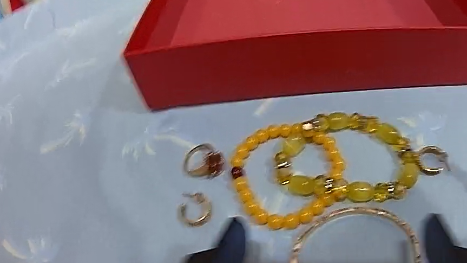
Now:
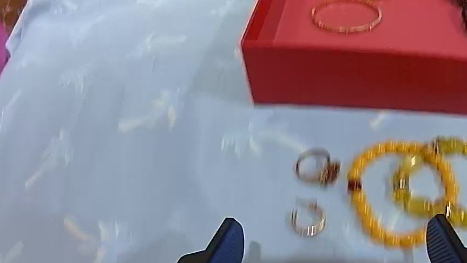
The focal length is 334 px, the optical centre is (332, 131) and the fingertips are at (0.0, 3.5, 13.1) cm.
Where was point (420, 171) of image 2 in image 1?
[303, 150]
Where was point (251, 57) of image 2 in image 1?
[137, 65]
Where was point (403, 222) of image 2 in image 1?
[288, 202]
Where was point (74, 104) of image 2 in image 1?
[5, 137]
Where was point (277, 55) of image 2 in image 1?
[161, 59]
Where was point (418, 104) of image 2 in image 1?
[307, 86]
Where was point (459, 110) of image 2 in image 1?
[351, 85]
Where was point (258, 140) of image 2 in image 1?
[153, 144]
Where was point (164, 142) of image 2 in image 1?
[75, 159]
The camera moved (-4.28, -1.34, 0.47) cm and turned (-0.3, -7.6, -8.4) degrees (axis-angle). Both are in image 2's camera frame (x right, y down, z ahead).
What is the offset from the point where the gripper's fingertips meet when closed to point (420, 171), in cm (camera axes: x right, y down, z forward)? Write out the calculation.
Same point in image 1: (303, 150)
Lens distortion: small
Without the rotation = (303, 150) rotated by (0.3, 7.6, 8.4) degrees = (345, 147)
Disparity in x = 345 − 420 = -75 px
Pixels from centre = 345 − 332 = 13 px
Depth = (focal length × move right − pixels from centre × move ahead) ÷ disparity = (334 × (-4.28) − 13 × 0.47) ÷ (-75) = (-1429.52 − 6.11) ÷ (-75) = -1435.63 ÷ (-75) = 19.1 cm
Right of the camera = (x − centre x) × depth ÷ focal length = (420 − 332) × 19.1 ÷ 334 = 5.0 cm
Down from the camera = (y − centre y) × depth ÷ focal length = (171 − 131) × 19.1 ÷ 334 = 2.3 cm
From the fingertips = (right, down, depth) − fingertips = (5.0, 2.3, 19.1) − (0.0, 3.5, 13.1) = (5.0, -1.2, 6.0) cm
Would closing now pinch that exact spot? no
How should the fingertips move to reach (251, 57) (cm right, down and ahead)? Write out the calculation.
Same point in image 1: (137, 65)
Lens distortion: too large to triangulate
Estimated depth ≈ 18.1 cm
Right of the camera ≈ -4.5 cm
Down from the camera ≈ -4.2 cm
From the fingertips = (right, down, depth) − fingertips = (-4.5, -4.2, 18.1) − (0.0, 3.5, 13.1) = (-4.5, -7.7, 5.0) cm
Would closing now pinch that exact spot? no
